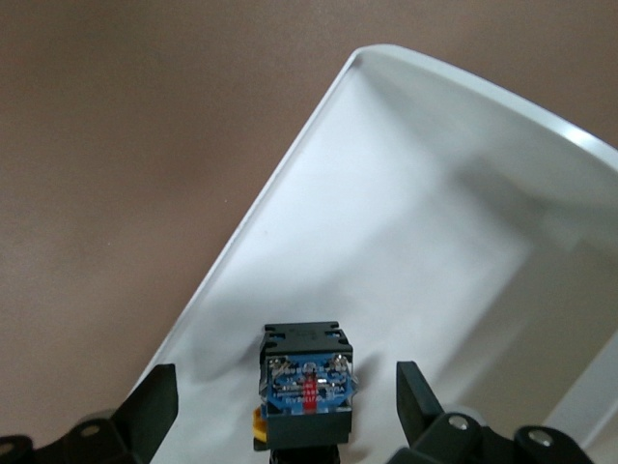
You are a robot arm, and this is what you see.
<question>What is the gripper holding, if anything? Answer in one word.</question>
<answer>Nothing</answer>
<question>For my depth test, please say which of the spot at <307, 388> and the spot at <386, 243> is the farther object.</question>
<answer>My answer is the spot at <386, 243>.</answer>
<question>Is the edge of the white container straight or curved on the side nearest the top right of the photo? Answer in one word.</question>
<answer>Curved</answer>
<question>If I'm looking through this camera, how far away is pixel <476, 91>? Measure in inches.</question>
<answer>It's about 4.5 in away.</answer>
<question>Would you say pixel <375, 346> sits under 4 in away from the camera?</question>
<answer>no</answer>
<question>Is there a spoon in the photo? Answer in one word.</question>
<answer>No</answer>
